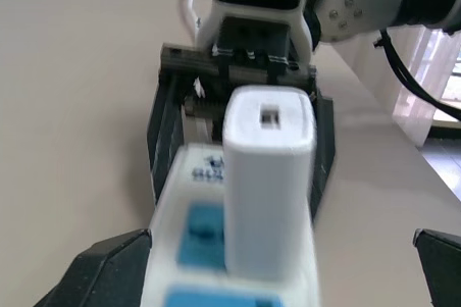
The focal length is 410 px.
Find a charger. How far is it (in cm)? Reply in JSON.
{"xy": [268, 172], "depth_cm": 10.7}
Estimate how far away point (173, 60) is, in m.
0.198
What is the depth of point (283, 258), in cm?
12.3
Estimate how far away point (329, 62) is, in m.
0.421
